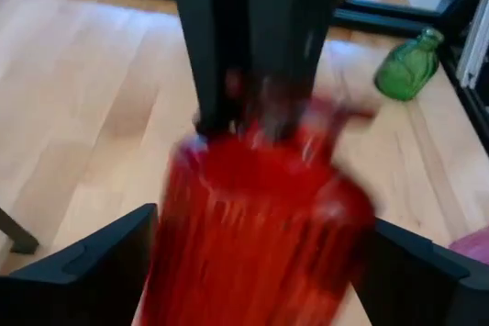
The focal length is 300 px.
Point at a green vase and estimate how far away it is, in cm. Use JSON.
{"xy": [408, 67], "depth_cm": 38.4}
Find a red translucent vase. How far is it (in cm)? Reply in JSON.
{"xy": [267, 220], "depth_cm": 6.6}
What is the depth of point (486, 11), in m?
0.429
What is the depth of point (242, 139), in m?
0.076
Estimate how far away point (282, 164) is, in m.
0.072
